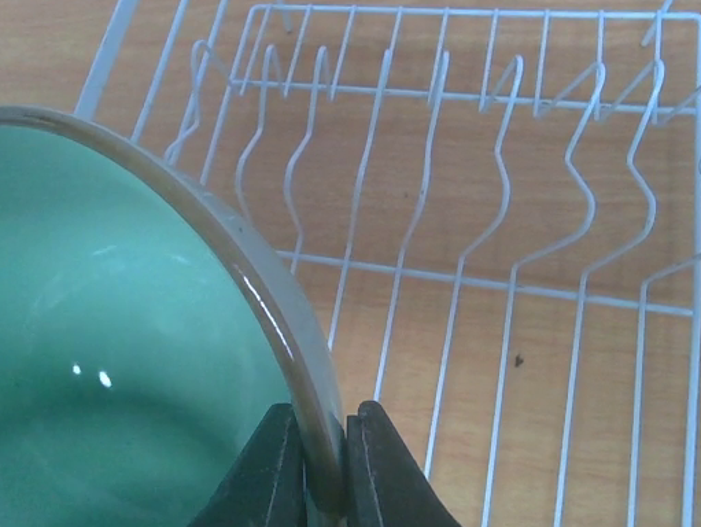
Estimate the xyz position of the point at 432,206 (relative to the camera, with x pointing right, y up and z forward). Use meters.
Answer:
(0.048, 0.034, 0.319)

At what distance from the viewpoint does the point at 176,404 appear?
13.9 centimetres

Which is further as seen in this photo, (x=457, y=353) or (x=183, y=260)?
(x=457, y=353)

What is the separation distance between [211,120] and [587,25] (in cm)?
25.1

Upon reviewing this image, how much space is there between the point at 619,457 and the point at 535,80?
215 mm

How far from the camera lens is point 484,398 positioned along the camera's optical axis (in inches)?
11.11

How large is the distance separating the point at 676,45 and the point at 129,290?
0.339 metres

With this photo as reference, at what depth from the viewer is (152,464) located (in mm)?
139

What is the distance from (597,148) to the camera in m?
0.311

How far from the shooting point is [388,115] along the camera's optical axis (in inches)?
13.48

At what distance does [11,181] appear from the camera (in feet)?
0.359

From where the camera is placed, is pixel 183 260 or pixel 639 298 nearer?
pixel 183 260

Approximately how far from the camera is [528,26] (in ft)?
1.127

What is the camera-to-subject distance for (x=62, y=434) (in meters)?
0.140

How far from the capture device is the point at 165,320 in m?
0.135

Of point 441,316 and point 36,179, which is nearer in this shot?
point 36,179

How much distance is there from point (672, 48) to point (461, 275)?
187 millimetres

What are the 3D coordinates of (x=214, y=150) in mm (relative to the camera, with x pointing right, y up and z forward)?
(-92, 77, 358)

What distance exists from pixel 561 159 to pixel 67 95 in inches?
14.16

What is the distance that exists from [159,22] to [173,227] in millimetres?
355

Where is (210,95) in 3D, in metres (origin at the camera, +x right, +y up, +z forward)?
(-0.100, 0.120, 0.374)

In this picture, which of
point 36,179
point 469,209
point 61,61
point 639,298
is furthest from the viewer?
point 61,61

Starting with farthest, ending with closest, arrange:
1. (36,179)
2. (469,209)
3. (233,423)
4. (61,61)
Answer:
(61,61)
(469,209)
(233,423)
(36,179)
